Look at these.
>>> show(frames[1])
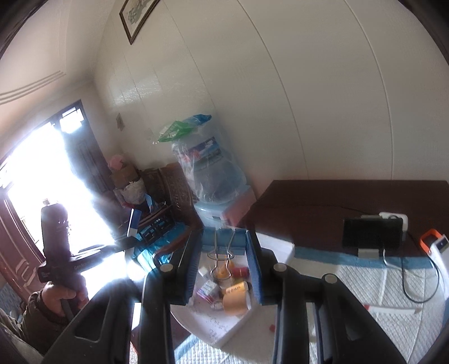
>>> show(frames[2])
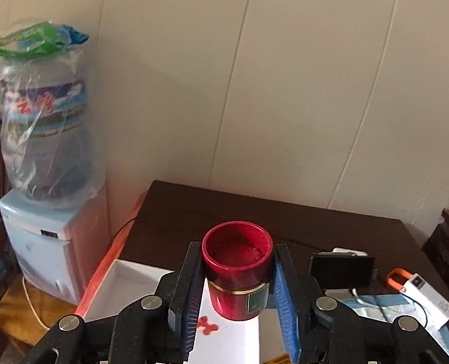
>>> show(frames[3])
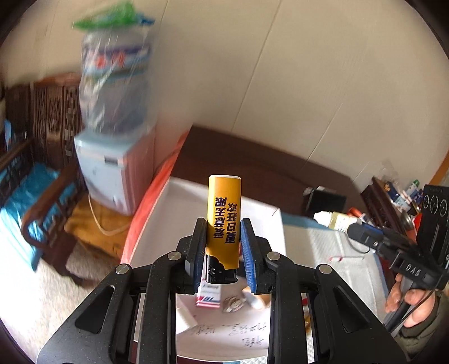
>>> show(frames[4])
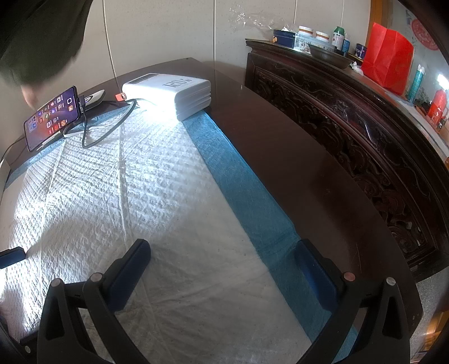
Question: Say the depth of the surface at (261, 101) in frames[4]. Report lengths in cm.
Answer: 23.5cm

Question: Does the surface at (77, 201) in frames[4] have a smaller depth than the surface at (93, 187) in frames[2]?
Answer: Yes

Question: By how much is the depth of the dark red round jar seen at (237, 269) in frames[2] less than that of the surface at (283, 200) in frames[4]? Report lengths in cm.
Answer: 3.4cm

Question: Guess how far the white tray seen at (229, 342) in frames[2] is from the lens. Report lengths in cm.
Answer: 37.7cm

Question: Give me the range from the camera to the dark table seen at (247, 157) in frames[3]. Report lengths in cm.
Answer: 56.6cm

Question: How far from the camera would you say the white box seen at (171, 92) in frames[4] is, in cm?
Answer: 17.1cm

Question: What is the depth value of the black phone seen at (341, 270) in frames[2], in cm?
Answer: 49.8cm

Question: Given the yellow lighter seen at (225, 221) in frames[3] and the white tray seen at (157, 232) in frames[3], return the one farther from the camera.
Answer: The white tray

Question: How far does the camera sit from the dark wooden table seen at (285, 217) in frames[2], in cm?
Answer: 73.1cm

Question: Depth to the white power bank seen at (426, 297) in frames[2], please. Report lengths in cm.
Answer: 45.3cm

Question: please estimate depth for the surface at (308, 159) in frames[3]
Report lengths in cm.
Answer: 74.7cm

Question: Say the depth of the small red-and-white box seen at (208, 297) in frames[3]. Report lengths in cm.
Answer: 20.7cm

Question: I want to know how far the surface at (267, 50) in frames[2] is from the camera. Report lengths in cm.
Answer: 64.1cm

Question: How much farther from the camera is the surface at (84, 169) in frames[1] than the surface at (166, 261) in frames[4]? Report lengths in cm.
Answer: 203.2cm

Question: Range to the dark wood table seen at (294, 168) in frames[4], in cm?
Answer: 15.0cm

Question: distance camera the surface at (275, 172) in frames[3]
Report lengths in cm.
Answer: 55.4cm

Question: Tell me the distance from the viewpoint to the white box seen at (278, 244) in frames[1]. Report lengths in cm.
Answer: 41.6cm

